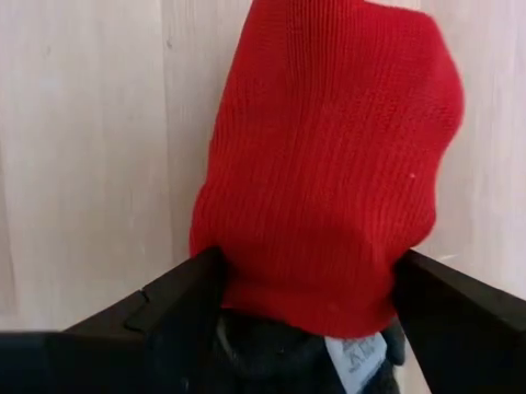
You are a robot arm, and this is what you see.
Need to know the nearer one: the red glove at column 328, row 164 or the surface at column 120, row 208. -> The red glove at column 328, row 164 is in front.
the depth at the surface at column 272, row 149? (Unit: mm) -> 85mm from the camera.
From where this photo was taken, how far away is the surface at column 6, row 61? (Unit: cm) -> The depth is 9.4cm.
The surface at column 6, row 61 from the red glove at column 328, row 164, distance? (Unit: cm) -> Best guess: 8.8cm.
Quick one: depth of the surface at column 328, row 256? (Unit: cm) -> 8.3cm.
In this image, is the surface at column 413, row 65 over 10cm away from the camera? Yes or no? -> No
